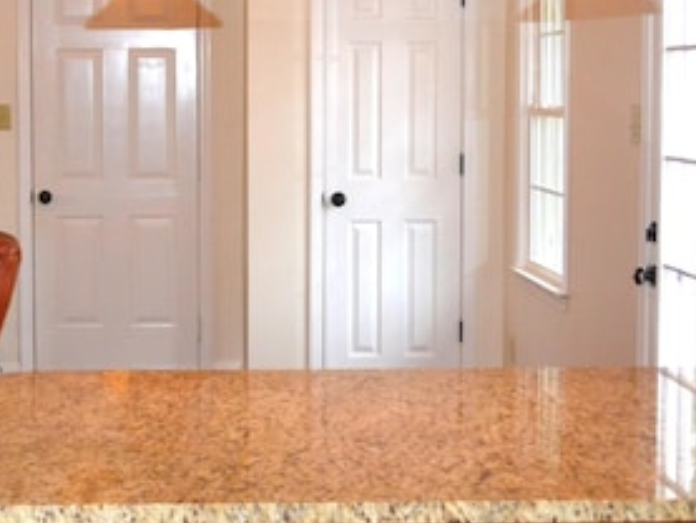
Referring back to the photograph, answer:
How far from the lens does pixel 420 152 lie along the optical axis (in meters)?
6.48

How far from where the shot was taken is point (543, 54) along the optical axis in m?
5.91

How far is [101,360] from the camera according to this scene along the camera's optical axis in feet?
23.4

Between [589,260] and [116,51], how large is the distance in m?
2.86

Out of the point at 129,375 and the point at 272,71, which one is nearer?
the point at 129,375

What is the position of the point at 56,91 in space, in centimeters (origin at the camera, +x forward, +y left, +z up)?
(691, 146, 85)

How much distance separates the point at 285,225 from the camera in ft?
21.3

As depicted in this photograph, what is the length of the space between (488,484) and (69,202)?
5209 mm

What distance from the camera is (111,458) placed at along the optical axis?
7.14ft

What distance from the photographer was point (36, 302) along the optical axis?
7035 millimetres

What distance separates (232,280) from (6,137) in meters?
1.35

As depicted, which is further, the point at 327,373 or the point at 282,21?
the point at 282,21

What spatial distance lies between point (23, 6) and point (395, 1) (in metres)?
1.88

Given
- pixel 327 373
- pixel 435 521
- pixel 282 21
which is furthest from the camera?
pixel 282 21

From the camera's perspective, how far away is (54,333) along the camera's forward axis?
7070mm

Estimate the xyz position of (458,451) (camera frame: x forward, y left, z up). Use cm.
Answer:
(224, -17, -30)

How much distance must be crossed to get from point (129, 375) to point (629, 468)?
1.04 m

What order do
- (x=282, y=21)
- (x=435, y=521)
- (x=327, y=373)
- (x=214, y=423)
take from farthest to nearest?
(x=282, y=21) > (x=327, y=373) > (x=214, y=423) > (x=435, y=521)

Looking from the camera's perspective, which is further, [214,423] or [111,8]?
[111,8]

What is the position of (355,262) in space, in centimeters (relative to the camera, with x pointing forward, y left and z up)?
(650, -3, 0)

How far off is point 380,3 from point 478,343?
164cm

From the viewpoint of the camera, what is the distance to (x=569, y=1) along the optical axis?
5.38 meters

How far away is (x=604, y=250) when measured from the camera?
16.6 ft
